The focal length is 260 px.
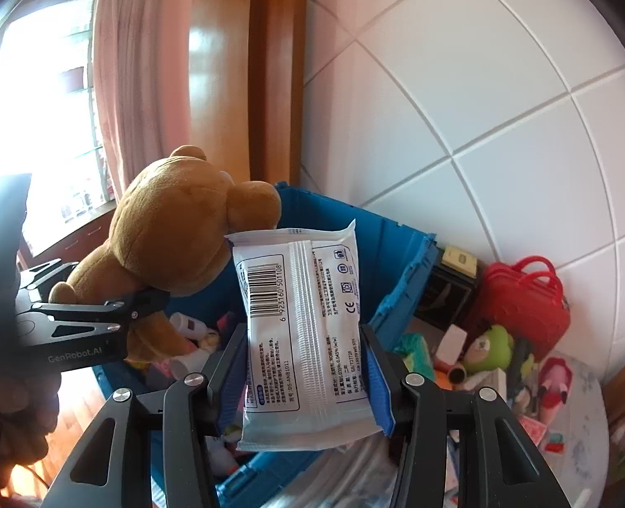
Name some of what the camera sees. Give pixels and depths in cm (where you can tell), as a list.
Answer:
- red toy handbag (522,299): 44.6 cm
- white tiled wall (476,104): 45.2 cm
- blue crate (393,262): 55.5 cm
- green plush (489,349): 42.9 cm
- pink doll (553,383)
- white wipes packet (306,337): 11.0 cm

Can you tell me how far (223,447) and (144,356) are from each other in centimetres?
25.2

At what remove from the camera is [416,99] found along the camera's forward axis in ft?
1.752

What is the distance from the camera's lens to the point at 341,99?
63.7 cm

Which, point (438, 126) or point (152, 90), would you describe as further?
point (152, 90)

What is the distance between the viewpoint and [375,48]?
0.507 metres

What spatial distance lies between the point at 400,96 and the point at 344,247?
2.052 ft

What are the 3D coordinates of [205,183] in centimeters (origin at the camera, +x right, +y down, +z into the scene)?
(-6.7, -4.4, 14.6)

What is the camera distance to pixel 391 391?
0.228 ft

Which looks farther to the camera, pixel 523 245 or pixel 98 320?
pixel 523 245

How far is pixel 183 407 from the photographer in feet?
0.190

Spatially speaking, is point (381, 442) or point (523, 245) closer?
point (381, 442)

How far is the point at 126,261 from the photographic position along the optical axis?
13.7 centimetres

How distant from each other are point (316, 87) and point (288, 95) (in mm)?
115

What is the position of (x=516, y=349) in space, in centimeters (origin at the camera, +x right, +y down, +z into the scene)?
(47.3, 21.3, 41.7)

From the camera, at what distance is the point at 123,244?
13.5 cm

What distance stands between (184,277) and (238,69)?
0.703m

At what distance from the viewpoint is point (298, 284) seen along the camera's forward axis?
4.78 inches
